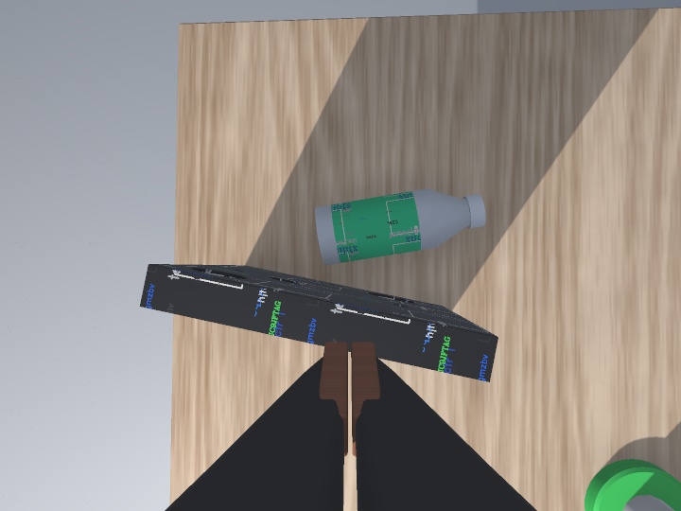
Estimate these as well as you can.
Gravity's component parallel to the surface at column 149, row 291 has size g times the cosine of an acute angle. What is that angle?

90°.

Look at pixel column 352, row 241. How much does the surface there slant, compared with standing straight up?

65°.

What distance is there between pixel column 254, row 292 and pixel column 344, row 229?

6.0 inches.

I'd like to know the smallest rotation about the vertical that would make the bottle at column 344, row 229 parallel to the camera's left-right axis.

9°.

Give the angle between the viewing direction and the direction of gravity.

4°.

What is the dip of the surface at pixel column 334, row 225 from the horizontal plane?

11°.

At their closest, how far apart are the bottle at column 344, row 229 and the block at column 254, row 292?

0.7 inches.

